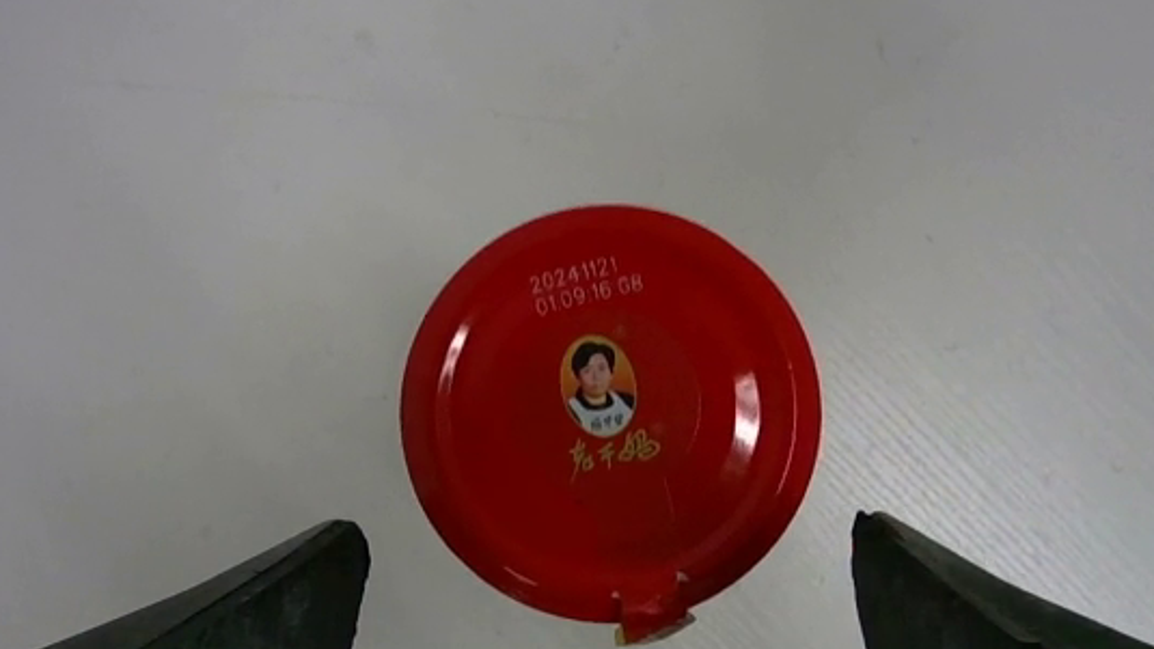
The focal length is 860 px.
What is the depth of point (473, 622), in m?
0.261
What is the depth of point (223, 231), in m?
0.265
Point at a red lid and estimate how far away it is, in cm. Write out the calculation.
Location: (611, 384)
Endpoints: (463, 267), (756, 560)
Size in the image = sqrt((756 - 463)^2 + (560 - 267)^2) = 414 px
Real size: about 6.4 cm
Depth = focal length * real size / size in the image = 860 * 6.4 / 414 = 13.3 cm
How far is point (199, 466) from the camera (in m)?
0.261
